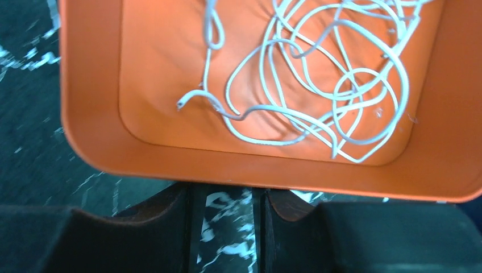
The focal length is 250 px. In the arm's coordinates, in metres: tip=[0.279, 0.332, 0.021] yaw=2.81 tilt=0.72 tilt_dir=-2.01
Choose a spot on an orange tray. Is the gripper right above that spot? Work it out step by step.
Orange tray: at (133, 48)
Spot straight below the gripper: (228, 166)
Gap right in the picture ~ -0.051 m
Gap up in the picture ~ 0.069 m
Picture right, in the arm's axes = (cos(yaw), sin(yaw)) = (cos(2.81), sin(2.81)) = (-0.946, 0.326)
Picture up, in the arm's axes = (-sin(yaw), cos(yaw)) = (-0.326, -0.946)
Move = gap right * picture right + gap up * picture up = -0.051 * (-0.946, 0.326) + 0.069 * (-0.326, -0.946) = (0.026, -0.082) m
Target = tip + move = (0.279, 0.332) + (0.026, -0.082) = (0.305, 0.250) m
Length of the move = sqrt(0.026**2 + (-0.082)**2) = 0.086 m
Lined up (within 0.02 m)? 0.086 >= 0.02, so no
